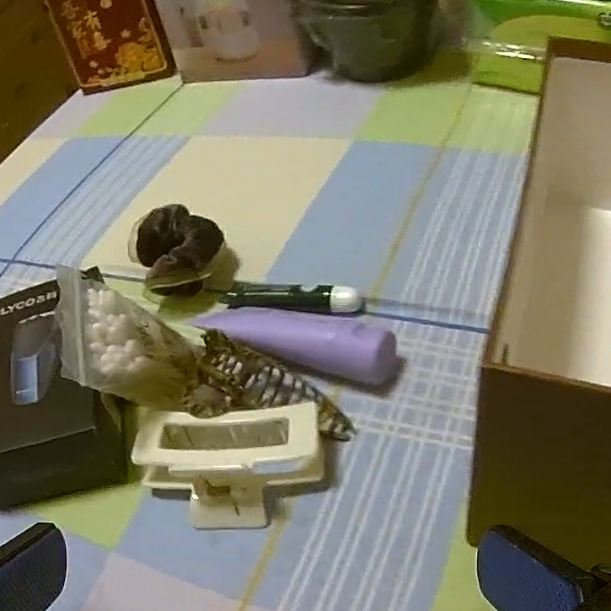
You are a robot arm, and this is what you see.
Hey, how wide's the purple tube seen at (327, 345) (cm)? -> About 2.8 cm, judging by the image.
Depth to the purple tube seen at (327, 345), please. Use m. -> Approximately 0.309 m.
